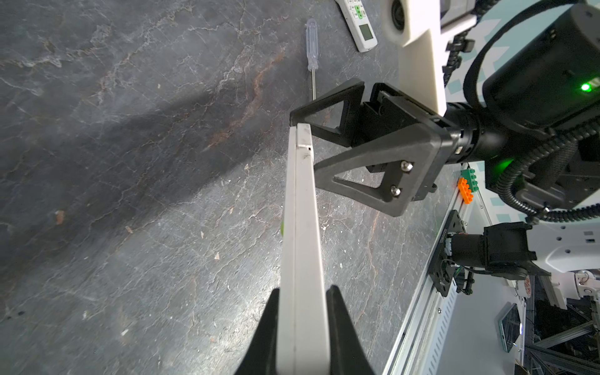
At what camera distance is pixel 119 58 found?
7.04 inches

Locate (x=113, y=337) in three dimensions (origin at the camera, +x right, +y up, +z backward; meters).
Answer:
(-0.138, -0.106, -0.152)

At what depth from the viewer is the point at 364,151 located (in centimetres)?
14.1

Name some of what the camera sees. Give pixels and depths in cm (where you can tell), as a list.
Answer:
- clear-handled screwdriver [312, 48]
- remote [303, 227]: 8.4 cm

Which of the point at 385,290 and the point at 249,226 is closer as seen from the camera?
the point at 249,226

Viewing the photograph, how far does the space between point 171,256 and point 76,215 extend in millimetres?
68

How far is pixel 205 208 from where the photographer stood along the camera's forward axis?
7.88 inches

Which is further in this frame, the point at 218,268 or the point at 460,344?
the point at 460,344

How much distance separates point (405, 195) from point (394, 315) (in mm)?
274

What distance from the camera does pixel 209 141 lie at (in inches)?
8.34

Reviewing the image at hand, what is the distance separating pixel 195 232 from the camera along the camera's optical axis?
19.2 cm

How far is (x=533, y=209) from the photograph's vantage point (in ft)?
0.668

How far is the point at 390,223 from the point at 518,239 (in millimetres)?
221

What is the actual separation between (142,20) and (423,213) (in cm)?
51.2

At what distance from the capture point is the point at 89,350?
144mm

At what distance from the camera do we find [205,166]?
206mm

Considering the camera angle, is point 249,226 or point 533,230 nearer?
point 249,226

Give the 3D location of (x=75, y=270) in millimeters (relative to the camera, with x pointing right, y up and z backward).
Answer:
(-159, -58, -146)
